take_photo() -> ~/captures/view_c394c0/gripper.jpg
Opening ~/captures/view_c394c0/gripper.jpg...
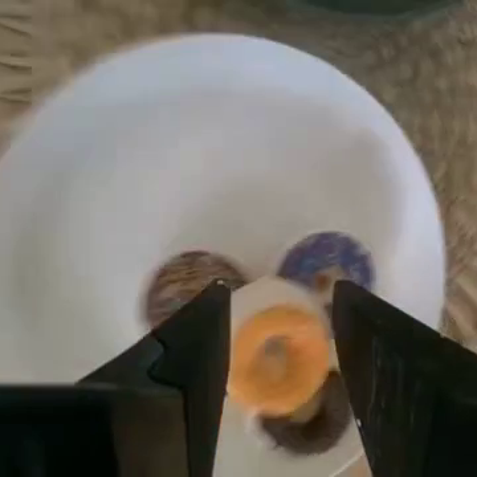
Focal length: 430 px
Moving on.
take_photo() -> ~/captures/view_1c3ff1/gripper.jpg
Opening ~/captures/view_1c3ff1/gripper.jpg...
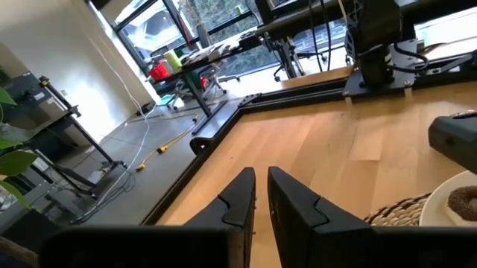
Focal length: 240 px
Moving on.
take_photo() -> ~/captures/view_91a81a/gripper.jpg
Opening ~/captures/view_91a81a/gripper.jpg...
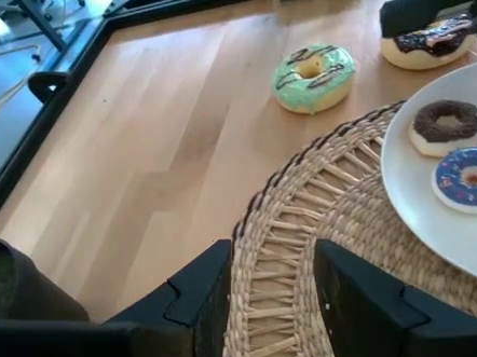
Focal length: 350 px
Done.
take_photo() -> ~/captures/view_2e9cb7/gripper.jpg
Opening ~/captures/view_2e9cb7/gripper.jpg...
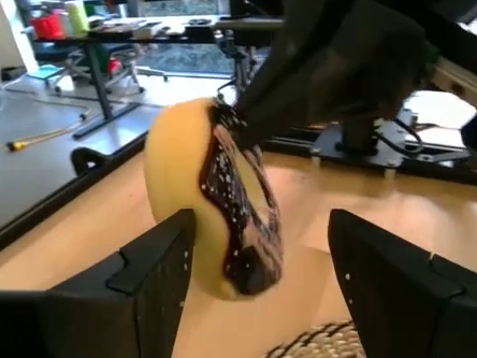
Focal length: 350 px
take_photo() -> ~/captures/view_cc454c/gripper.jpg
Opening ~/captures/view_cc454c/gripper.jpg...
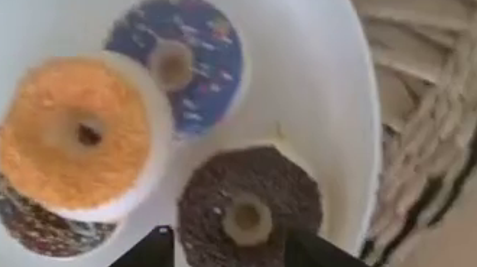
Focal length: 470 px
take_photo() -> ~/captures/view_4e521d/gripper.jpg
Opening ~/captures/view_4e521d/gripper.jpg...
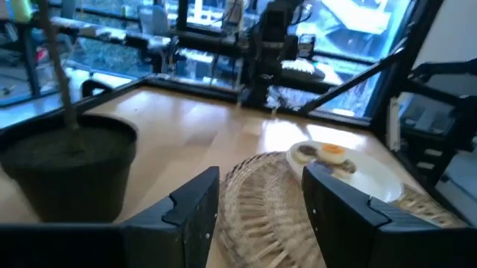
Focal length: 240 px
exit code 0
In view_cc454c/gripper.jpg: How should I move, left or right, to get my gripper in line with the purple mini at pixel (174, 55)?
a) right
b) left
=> b
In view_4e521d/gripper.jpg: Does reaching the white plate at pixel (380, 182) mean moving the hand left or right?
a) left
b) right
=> b
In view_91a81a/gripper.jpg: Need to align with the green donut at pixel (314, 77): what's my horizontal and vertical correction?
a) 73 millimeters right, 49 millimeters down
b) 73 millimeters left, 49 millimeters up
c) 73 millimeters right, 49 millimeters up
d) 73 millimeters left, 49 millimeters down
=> c
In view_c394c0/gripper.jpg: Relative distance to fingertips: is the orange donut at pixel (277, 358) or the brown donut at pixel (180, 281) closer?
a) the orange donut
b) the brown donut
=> a
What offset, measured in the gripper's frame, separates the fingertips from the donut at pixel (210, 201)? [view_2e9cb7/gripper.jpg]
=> 14 millimeters left, 4 millimeters up, 11 millimeters forward
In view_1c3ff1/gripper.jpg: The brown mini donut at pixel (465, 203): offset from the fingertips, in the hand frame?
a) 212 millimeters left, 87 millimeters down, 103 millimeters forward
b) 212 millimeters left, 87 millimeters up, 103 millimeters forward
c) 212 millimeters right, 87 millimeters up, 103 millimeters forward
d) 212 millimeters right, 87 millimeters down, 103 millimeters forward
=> d
